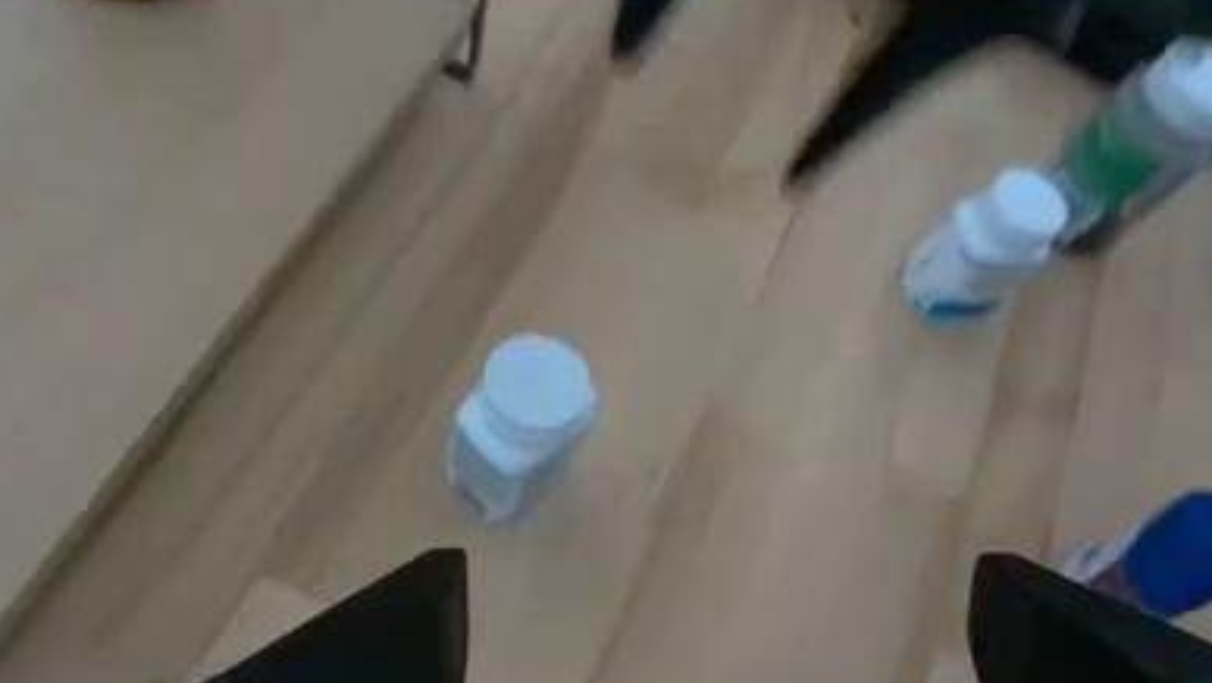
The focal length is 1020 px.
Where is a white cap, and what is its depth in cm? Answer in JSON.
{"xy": [1197, 89], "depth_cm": 52.6}
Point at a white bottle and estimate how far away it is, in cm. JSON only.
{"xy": [530, 408], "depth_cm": 36.4}
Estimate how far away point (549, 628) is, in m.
0.42
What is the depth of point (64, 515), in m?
0.34
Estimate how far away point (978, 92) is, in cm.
65.1
